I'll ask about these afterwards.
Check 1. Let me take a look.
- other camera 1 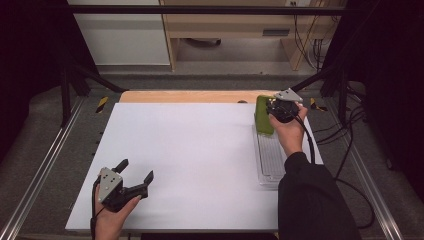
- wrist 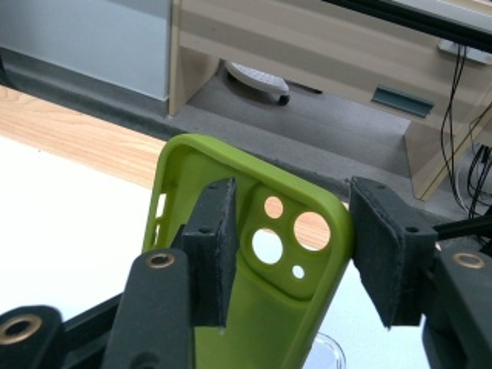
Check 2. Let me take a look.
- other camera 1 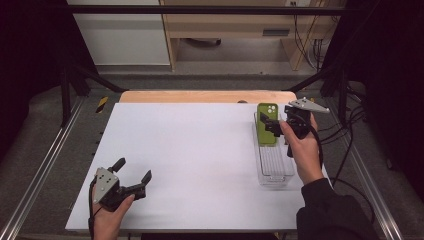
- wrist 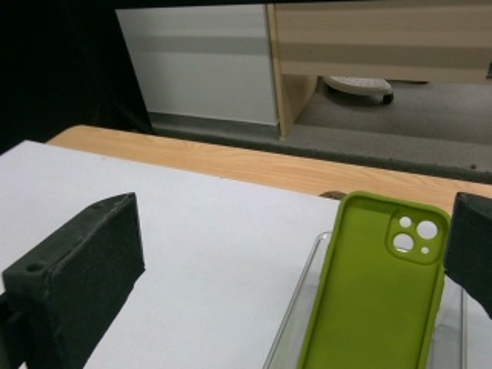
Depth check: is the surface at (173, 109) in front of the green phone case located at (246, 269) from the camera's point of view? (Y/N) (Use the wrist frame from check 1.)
N
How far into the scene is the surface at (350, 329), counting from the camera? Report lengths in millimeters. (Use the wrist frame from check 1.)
233 mm
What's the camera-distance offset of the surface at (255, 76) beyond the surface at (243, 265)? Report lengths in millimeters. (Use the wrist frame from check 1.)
1634 mm
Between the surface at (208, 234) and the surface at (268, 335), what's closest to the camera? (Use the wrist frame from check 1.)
the surface at (208, 234)
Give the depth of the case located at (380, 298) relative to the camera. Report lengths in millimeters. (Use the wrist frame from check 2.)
220 mm
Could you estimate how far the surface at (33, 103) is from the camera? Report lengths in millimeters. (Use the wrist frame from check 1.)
398 mm
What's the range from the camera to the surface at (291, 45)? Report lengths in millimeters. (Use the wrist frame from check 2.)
1368 mm
